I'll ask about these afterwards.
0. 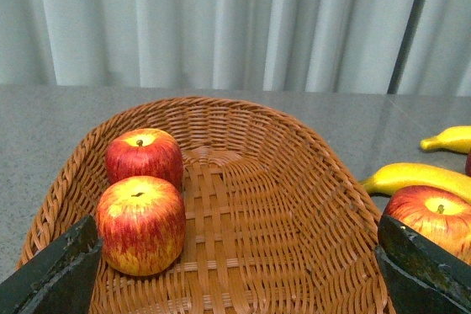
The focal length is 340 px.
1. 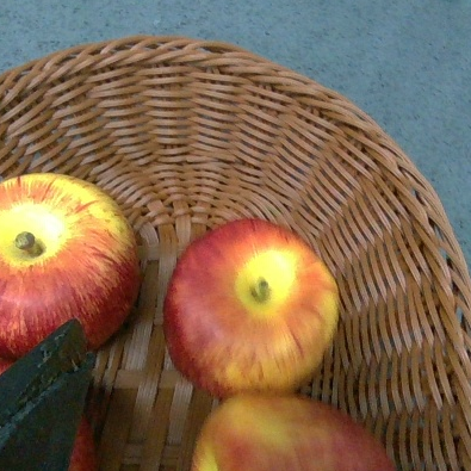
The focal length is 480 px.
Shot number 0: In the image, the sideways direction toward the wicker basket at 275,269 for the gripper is right.
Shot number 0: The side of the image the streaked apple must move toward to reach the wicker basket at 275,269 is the right.
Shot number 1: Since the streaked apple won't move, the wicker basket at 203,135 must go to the left in the image to meet it.
